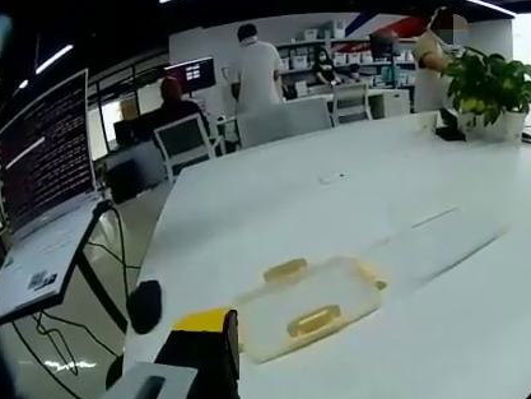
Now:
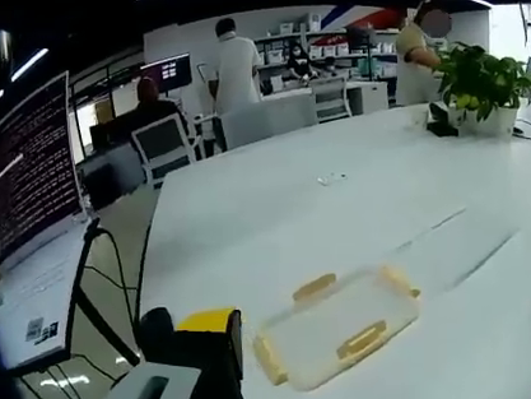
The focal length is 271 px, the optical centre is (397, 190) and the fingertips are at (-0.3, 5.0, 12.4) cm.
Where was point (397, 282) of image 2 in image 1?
[366, 274]
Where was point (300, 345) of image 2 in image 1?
[262, 321]
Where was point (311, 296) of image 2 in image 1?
[281, 278]
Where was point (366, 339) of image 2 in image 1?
[317, 320]
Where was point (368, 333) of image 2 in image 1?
[319, 315]
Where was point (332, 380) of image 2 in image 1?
[287, 355]
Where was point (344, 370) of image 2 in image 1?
[297, 348]
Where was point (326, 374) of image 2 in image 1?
[280, 349]
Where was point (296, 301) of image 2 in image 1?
[266, 281]
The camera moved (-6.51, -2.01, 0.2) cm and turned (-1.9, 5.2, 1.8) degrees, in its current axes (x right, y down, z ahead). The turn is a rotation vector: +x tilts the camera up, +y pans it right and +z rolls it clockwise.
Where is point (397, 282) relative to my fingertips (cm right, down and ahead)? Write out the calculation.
Match in image 1: (366, 274)
Lens distortion: small
With the camera's turn undone = (366, 274) rotated by (1.9, -5.2, -1.8) degrees = (344, 267)
Parallax in x = 344 - 397 = -53 px
Pixels from centre = 344 - 397 = -53 px
Depth = (focal length * move right - pixels from centre * move ahead) / parallax = (271 * (-6.51) - (-53) * 0.2) / (-53) = (-1764.21 - (-10.6)) / (-53) = -1753.61 / (-53) = 33.1 cm
Right of the camera ≈ 0.1 cm
Down from the camera ≈ 11.7 cm
Offset = (right, down, depth) - fingertips = (0.1, 11.7, 33.1) - (-0.3, 5.0, 12.4) = (0.4, 6.7, 20.7) cm
Between the fingers? no
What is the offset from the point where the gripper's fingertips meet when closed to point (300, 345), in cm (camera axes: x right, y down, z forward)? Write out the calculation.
Match in image 1: (262, 321)
Lens distortion: too large to triangulate
Depth by eye ≈ 24.7 cm
Right of the camera ≈ -10.6 cm
Down from the camera ≈ 17.0 cm
Offset = (right, down, depth) - fingertips = (-10.6, 17.0, 24.7) - (-0.3, 5.0, 12.4) = (-10.3, 12.0, 12.3) cm
Between the fingers? no
